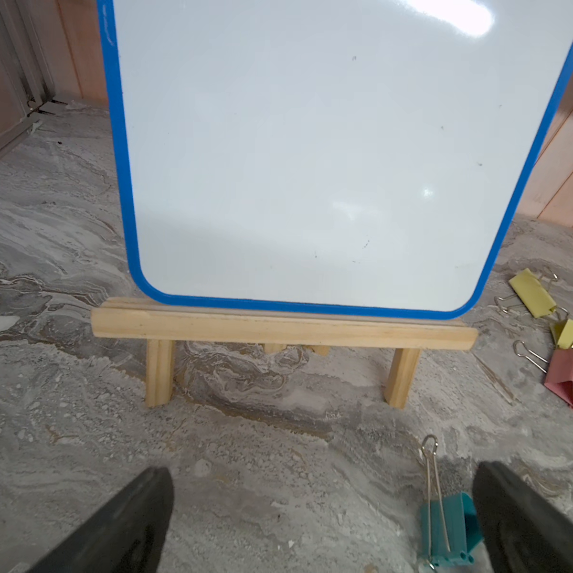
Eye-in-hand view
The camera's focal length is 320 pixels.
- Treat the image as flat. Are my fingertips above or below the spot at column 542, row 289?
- below
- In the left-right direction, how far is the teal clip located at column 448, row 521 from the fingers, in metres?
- 0.072 m to the right
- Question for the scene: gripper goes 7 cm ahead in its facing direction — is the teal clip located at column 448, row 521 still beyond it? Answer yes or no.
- no
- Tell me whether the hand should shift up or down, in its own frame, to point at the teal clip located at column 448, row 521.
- down
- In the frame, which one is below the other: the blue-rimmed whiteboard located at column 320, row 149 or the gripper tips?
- the gripper tips
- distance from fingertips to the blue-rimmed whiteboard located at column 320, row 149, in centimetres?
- 12.8 cm
